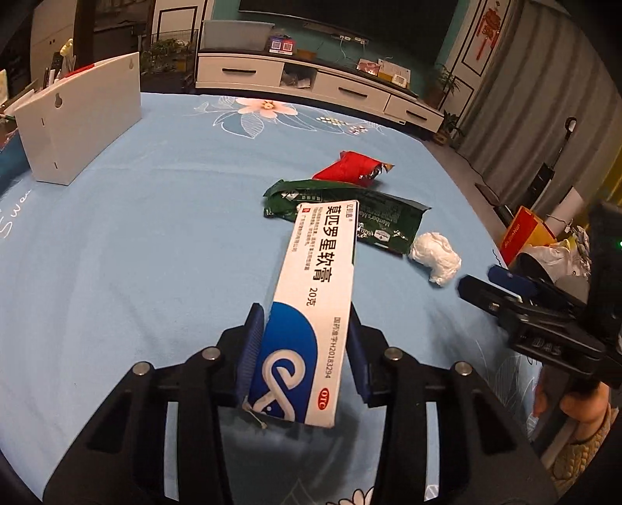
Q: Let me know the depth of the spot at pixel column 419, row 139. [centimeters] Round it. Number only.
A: 184
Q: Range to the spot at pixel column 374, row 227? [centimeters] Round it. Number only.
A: 20
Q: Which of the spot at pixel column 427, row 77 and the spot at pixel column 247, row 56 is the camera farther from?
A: spot at pixel column 427, row 77
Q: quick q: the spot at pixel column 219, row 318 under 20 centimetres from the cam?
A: Yes
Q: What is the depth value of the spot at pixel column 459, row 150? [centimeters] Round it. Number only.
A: 205
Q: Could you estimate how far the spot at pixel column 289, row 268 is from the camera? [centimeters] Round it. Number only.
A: 13
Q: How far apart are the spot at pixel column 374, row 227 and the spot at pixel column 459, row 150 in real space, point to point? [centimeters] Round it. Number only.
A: 272
